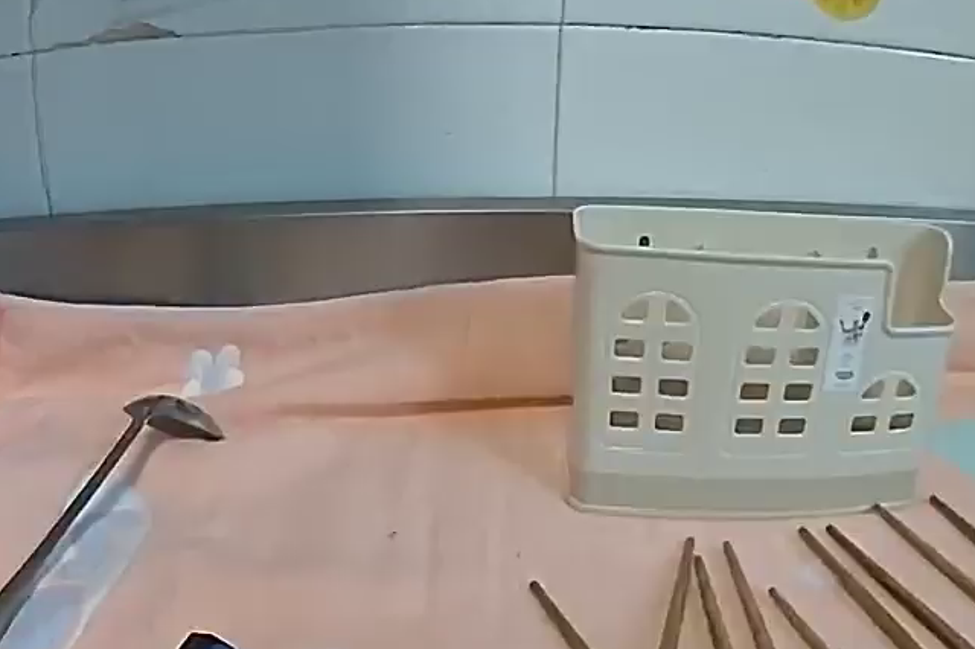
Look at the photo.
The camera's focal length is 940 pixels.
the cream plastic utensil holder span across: 18.8cm
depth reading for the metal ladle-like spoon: 36.0cm
